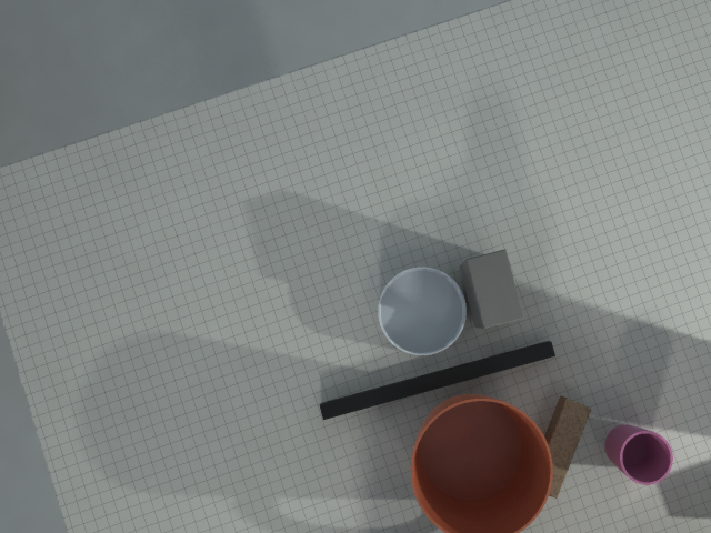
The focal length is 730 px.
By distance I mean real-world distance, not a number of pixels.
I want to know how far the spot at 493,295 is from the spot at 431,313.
80 millimeters
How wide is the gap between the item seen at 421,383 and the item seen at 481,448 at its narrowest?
10 millimeters
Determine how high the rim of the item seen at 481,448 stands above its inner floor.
88 millimeters
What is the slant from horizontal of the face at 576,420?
0 degrees
